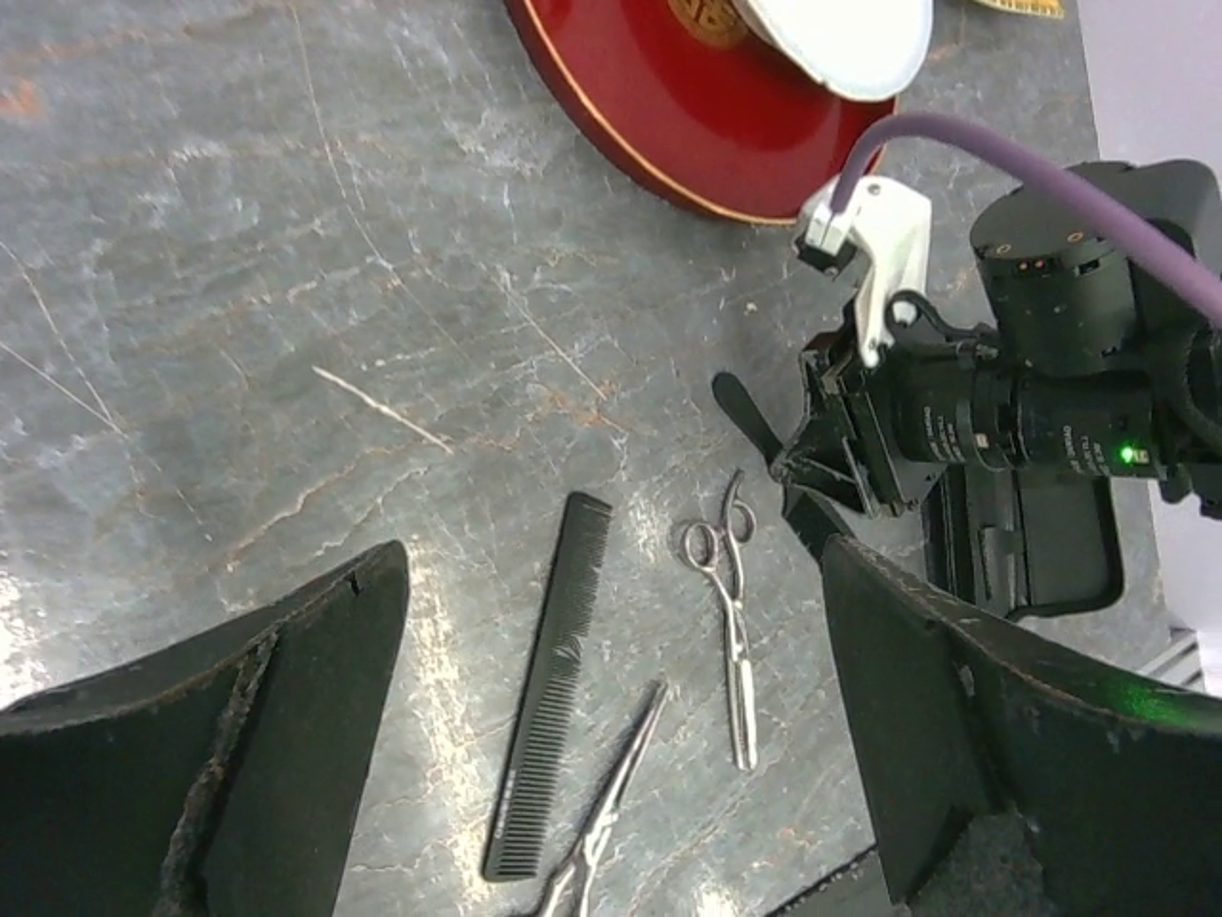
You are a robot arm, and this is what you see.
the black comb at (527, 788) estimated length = 0.183 metres
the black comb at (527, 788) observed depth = 0.352 metres
